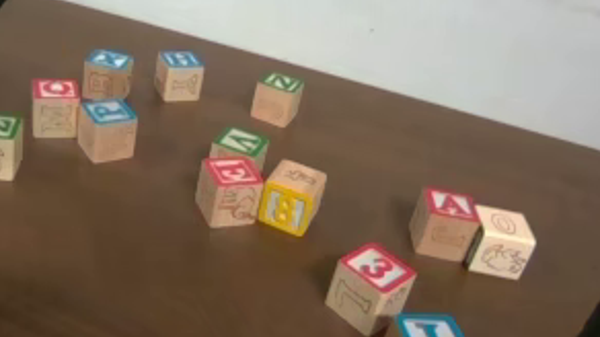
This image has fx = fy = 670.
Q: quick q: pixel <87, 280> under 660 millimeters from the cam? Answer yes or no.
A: Yes
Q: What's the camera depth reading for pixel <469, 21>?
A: It's roughly 595 millimeters from the lens.
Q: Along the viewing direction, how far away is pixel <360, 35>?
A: Somewhere near 618 millimeters.
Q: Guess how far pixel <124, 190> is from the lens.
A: Roughly 412 millimeters from the viewpoint.
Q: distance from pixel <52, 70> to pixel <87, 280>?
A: Roughly 249 millimeters.
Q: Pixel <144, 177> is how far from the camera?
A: It's roughly 428 millimeters from the lens.
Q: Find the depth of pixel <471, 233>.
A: 422 millimeters or so.
